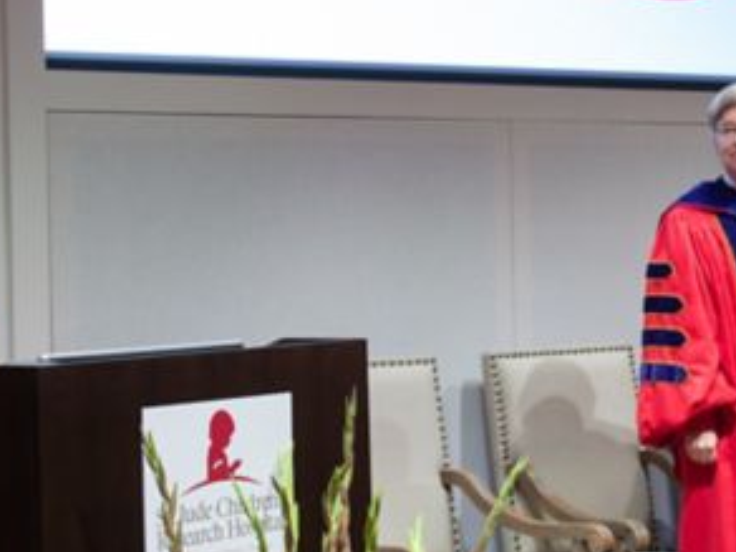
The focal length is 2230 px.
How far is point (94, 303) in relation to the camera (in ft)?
17.8

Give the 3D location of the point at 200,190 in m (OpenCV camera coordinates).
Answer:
(-0.41, -0.21, 5.61)

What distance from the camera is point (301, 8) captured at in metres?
5.76

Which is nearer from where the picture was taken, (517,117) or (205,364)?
(205,364)

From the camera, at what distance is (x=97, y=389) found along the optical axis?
3115 millimetres

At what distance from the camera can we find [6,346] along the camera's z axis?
5224 millimetres

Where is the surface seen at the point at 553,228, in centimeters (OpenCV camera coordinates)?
(52, -13, 622)

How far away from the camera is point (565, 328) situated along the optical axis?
6224 millimetres

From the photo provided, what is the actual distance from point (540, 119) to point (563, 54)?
20cm

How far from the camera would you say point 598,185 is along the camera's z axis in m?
6.29

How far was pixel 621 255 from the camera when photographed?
6.34m

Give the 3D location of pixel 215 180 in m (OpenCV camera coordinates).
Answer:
(-0.38, -0.24, 5.63)

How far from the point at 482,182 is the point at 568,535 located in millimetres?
1253

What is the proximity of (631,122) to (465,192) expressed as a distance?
0.60 metres

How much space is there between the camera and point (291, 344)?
347cm

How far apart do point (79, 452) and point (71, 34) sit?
8.26ft

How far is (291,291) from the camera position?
576 cm

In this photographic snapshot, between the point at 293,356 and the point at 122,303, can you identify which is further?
the point at 122,303

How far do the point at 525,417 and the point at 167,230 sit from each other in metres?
1.05

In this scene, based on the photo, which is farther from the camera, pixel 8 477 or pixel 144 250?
pixel 144 250

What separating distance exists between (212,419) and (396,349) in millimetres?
2648
